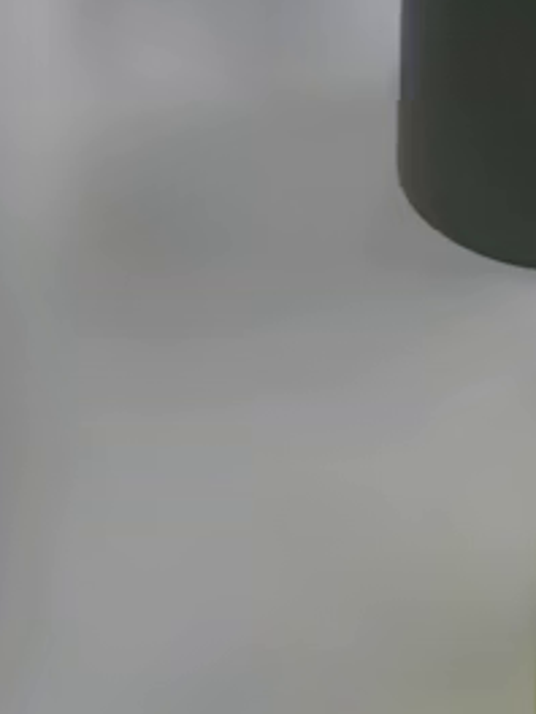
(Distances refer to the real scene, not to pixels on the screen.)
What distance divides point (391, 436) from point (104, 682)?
0.183 metres

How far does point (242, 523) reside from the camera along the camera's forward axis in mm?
489

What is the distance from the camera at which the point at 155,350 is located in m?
0.550

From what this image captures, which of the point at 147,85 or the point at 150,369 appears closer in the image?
the point at 150,369

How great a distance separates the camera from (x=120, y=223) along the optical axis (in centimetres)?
60.7

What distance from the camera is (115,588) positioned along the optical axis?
18.29 inches

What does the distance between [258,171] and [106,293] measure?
0.127m

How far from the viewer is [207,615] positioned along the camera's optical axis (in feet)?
1.507

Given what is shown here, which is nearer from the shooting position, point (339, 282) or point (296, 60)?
point (339, 282)

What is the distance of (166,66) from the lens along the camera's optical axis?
697 mm

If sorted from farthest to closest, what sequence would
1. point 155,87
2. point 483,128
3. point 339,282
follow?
point 155,87 → point 339,282 → point 483,128

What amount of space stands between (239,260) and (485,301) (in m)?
0.134

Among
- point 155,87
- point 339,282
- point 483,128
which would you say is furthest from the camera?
point 155,87

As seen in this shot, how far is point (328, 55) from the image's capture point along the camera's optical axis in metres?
0.707

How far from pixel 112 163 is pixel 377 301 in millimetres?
183

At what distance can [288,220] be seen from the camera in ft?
2.013

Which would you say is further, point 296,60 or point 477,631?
point 296,60

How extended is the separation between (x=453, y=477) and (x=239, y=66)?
12.85 inches

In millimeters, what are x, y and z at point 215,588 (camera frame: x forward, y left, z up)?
(467, 24, -103)

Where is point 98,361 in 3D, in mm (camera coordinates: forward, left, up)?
(544, 87, -3)

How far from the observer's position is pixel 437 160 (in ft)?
1.892

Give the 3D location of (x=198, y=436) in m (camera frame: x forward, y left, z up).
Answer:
(0.518, 0.034, -0.039)

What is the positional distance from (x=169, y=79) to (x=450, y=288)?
0.773ft
